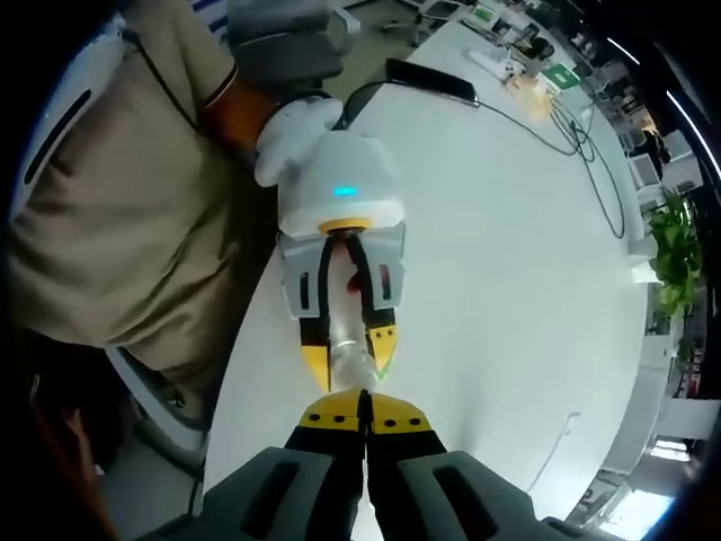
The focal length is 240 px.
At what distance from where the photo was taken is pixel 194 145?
0.594 ft

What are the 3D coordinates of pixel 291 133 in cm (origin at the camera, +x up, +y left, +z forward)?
(7.0, 3.8, 9.6)

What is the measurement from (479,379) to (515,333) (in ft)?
0.256

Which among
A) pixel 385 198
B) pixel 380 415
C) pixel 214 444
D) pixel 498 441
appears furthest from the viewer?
pixel 498 441

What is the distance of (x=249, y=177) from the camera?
0.865 ft

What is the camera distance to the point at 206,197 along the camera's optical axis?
0.208 meters

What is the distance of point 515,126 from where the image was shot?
321 millimetres

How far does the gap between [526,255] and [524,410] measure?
22.8cm

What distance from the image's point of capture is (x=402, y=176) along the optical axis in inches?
9.92

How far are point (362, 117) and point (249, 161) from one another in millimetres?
158

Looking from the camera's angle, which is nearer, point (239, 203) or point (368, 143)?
point (368, 143)

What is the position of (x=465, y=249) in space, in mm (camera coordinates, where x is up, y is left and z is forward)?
(33, -110, 258)

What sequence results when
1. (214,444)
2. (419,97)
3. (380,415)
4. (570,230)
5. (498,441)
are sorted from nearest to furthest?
1. (380,415)
2. (214,444)
3. (498,441)
4. (419,97)
5. (570,230)

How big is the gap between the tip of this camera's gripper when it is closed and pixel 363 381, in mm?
41

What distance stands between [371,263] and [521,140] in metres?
0.392

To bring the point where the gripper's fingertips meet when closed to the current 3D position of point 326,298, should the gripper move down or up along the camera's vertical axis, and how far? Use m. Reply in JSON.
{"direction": "up", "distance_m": 0.041}

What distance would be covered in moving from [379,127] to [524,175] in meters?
0.244

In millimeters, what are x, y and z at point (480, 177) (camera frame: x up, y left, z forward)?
(136, -149, 278)

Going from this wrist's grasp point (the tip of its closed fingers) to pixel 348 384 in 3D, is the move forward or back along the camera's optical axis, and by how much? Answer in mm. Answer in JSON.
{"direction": "forward", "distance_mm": 35}

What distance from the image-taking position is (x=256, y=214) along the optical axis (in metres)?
0.262

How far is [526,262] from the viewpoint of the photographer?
0.916ft

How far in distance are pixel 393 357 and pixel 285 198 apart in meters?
0.181

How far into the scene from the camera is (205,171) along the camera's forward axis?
8.01 inches

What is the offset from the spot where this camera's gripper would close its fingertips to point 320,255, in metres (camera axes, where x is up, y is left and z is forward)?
(0.072, 0.046, 0.041)

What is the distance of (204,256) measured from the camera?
0.678 feet

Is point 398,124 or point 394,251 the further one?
point 398,124

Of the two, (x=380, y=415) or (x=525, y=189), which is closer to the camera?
(x=380, y=415)
